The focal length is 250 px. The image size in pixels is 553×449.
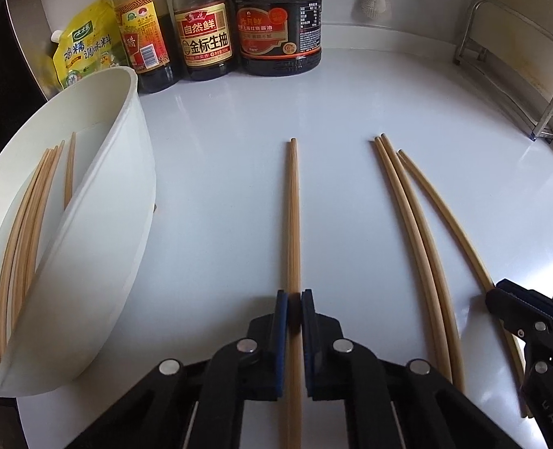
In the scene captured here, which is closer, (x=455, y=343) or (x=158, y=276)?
(x=455, y=343)

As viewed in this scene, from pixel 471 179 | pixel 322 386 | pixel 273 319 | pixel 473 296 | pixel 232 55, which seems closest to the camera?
pixel 322 386

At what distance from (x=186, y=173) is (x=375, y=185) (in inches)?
5.54

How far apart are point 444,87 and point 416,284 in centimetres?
29.5

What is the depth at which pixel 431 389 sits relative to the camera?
48 mm

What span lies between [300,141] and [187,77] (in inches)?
8.40

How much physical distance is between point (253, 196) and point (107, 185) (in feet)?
0.313

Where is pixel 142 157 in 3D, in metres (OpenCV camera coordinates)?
(-0.079, -0.040, 0.127)

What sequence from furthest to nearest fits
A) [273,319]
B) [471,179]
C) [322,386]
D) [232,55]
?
[232,55]
[471,179]
[273,319]
[322,386]

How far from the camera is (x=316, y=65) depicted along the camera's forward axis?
0.258 m

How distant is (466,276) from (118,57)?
1.471 feet

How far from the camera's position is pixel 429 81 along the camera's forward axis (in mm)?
250

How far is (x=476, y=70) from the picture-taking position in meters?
0.259

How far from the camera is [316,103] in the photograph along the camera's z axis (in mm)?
218

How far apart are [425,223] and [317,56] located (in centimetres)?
23.3

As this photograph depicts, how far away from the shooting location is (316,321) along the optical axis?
0.296 feet

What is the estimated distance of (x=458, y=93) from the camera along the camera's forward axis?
0.238 metres

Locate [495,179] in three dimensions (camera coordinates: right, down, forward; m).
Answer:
(0.202, -0.045, 0.162)

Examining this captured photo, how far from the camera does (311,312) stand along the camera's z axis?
9.7cm

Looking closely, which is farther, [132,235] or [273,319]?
[132,235]

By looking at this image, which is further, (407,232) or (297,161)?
(297,161)

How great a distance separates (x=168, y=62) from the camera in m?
0.241

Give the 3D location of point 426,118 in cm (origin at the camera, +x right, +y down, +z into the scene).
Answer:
(15.1, -11.1, 20.4)
